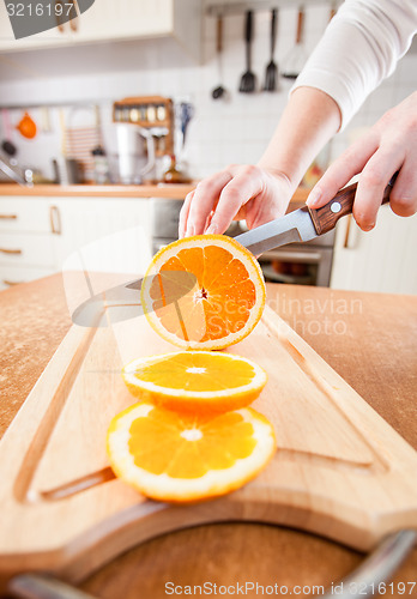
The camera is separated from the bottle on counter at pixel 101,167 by 1.764 m.
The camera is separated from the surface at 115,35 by 1.439 m.
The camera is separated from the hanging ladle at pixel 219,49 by 1.624 m.
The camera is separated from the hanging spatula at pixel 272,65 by 1.576 m.
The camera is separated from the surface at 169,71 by 1.694 m.
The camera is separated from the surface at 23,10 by 1.577 m.
